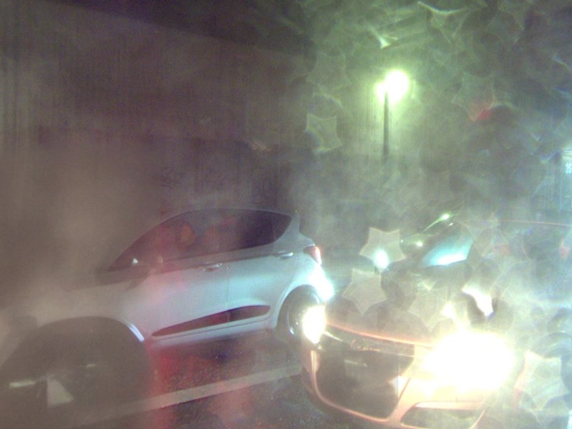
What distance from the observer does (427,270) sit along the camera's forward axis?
453cm

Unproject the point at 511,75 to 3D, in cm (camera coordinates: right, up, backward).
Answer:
(699, 415, -1821)

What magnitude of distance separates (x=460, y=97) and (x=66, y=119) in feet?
40.4

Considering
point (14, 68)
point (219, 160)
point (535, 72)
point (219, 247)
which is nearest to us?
point (219, 247)

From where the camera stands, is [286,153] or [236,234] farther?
[286,153]

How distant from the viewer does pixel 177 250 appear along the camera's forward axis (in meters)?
5.67

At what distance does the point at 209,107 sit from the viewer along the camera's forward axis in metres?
12.9

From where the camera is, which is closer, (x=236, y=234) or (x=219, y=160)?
(x=236, y=234)

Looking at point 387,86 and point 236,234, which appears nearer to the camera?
point 236,234

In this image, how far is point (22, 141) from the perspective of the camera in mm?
10602

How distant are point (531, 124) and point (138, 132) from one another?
15457 mm

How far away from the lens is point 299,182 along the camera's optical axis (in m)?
14.6

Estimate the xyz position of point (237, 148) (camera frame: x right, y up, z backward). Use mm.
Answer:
(-1061, 1409, -13360)

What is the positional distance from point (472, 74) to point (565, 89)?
170 inches

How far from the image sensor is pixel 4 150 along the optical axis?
10.4 metres

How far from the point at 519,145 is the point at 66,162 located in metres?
16.0

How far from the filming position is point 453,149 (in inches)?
733

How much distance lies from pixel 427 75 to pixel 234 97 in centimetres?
802

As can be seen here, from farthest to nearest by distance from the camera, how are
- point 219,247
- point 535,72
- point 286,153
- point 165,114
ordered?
1. point 535,72
2. point 286,153
3. point 165,114
4. point 219,247

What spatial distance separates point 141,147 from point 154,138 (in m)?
0.30

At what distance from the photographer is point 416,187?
17474 millimetres

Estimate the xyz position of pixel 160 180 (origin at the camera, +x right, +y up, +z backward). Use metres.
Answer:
(-2.50, 0.67, -12.20)

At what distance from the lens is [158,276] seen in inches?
211
